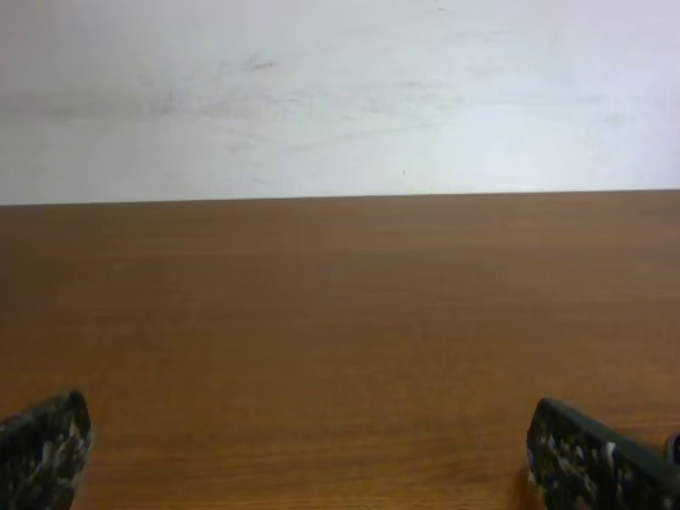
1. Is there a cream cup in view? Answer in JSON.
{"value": false}
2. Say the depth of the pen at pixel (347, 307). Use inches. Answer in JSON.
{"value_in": null}
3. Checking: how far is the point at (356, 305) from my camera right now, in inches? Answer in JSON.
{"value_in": 17}
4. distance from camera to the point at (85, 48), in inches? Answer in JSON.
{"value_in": 21}
